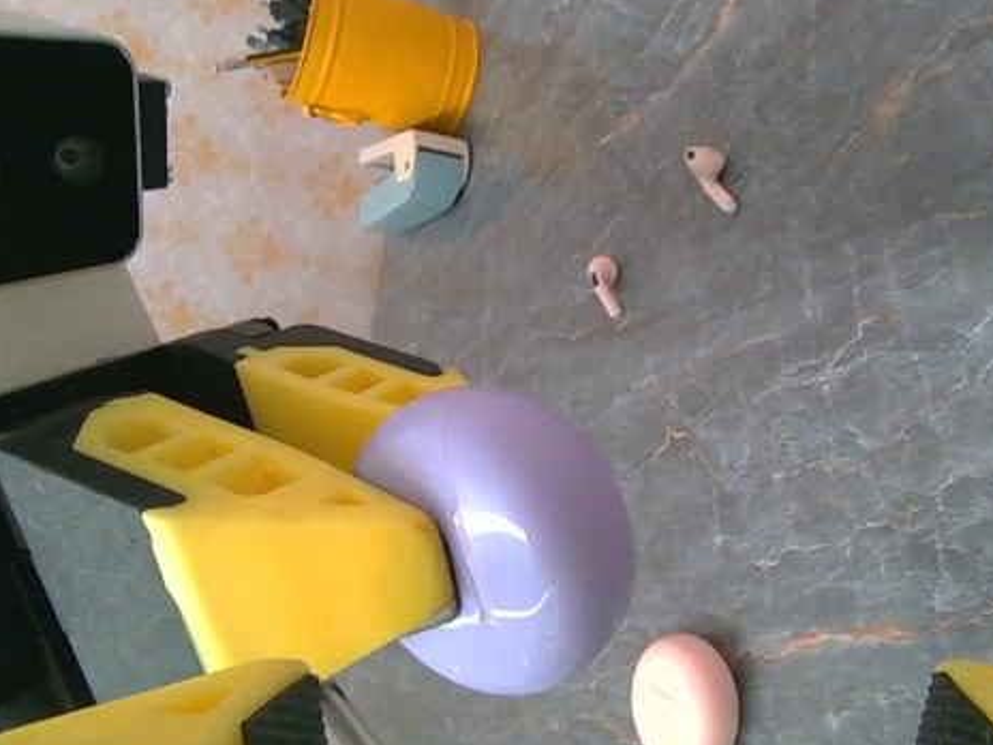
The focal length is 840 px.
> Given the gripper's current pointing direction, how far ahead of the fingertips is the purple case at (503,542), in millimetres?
26 mm more.
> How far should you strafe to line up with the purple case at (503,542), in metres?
0.016 m to the left, approximately.
